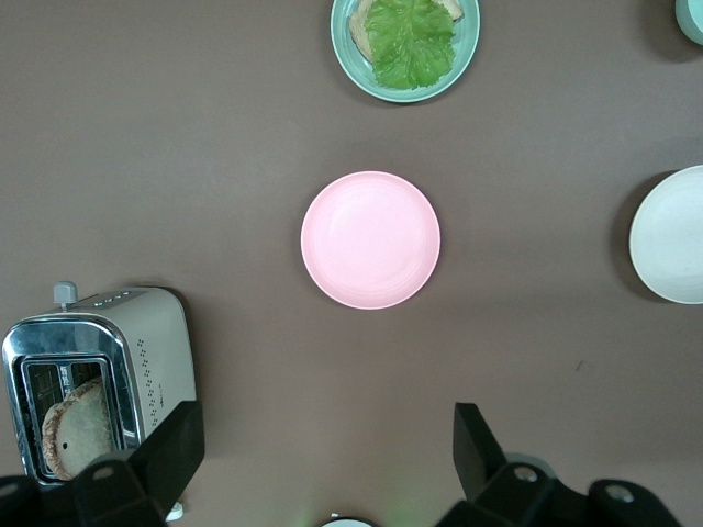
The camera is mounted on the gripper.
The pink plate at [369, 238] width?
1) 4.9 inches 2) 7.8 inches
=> 2
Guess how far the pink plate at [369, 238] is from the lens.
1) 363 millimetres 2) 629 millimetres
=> 2
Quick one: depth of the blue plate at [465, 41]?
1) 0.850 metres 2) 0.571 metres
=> 2
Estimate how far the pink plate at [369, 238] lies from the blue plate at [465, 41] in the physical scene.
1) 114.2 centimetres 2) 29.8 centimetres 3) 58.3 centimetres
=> 2
